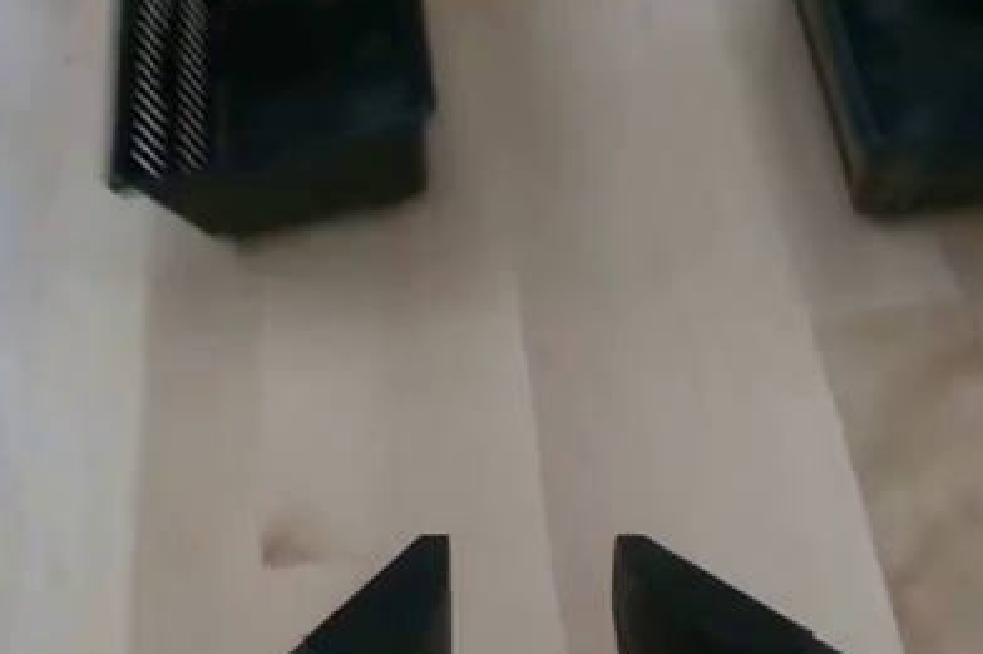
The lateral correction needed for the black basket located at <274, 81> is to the left.
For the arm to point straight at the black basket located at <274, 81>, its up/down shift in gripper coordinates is 3.1 inches up.
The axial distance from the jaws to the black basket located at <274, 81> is 10.4 inches.
